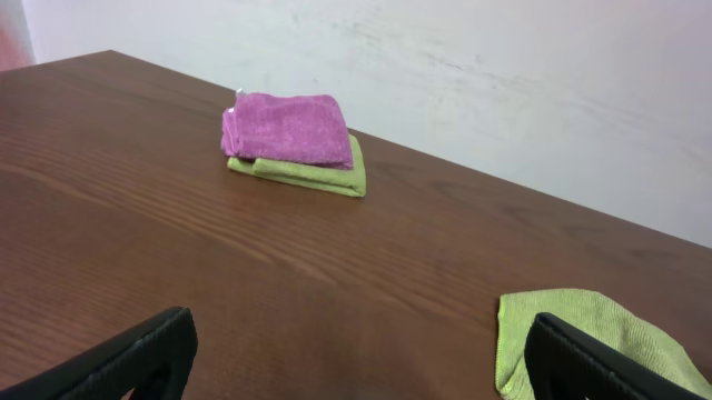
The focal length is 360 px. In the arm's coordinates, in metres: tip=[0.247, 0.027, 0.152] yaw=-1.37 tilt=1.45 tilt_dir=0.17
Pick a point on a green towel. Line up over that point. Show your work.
Green towel: at (582, 307)
Where the gripper would land: below the picture
Gap right in the picture ≈ 0.273 m
Gap up in the picture ≈ 0.183 m
Picture right, in the arm's axes = (cos(yaw), sin(yaw)) = (cos(-1.37), sin(-1.37)) = (0.199, -0.980)
Picture up, in the arm's axes = (-sin(yaw), cos(yaw)) = (0.980, 0.199)
Move = gap right × picture right + gap up × picture up = 0.273 × (0.199, -0.980) + 0.183 × (0.980, 0.199) = (0.234, -0.231) m
New position = tip + move = (0.247, 0.027) + (0.234, -0.231) = (0.481, -0.204) m
Length of the move = √(0.234² + (-0.231)²) = 0.329 m
Lined up before the move (within 0.02 m)? 0.329 ≥ 0.02, so no
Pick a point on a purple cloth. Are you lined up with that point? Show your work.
Purple cloth: at (290, 129)
Where the gripper would land: below the picture
Gap right in the picture ≈ -0.058 m
Gap up in the picture ≈ 0.358 m
Picture right, in the arm's axes = (cos(yaw), sin(yaw)) = (cos(-1.37), sin(-1.37)) = (0.199, -0.980)
Picture up, in the arm's axes = (-sin(yaw), cos(yaw)) = (0.980, 0.199)
Move = gap right × picture right + gap up × picture up = -0.058 × (0.199, -0.980) + 0.358 × (0.980, 0.199) = (0.339, 0.128) m
New position = tip + move = (0.247, 0.027) + (0.339, 0.128) = (0.586, 0.155) m
Length of the move = √(0.339² + 0.128²) = 0.362 m
Lined up (within 0.02 m)? 0.362 ≥ 0.02, so no
